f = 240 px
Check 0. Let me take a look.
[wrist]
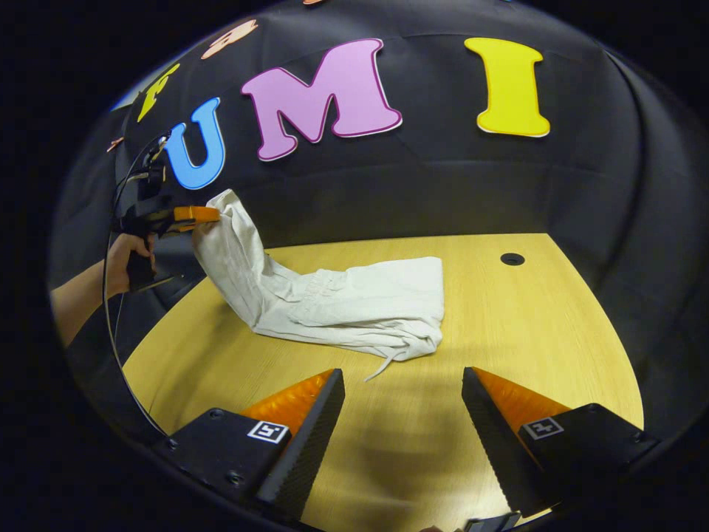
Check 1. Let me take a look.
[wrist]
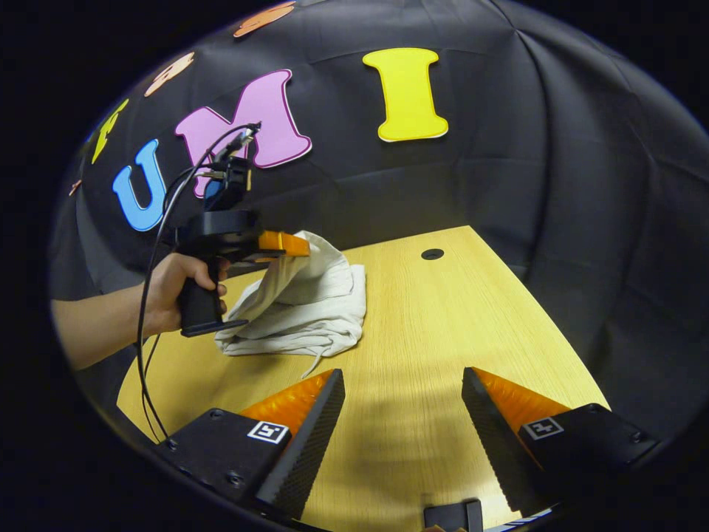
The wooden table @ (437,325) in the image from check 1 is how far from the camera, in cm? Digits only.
35
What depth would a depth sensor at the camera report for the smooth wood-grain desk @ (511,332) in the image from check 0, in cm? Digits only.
29
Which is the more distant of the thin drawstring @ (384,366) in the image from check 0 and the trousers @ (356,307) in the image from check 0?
trousers
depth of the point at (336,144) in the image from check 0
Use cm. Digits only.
49
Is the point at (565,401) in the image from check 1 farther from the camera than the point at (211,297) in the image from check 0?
No.
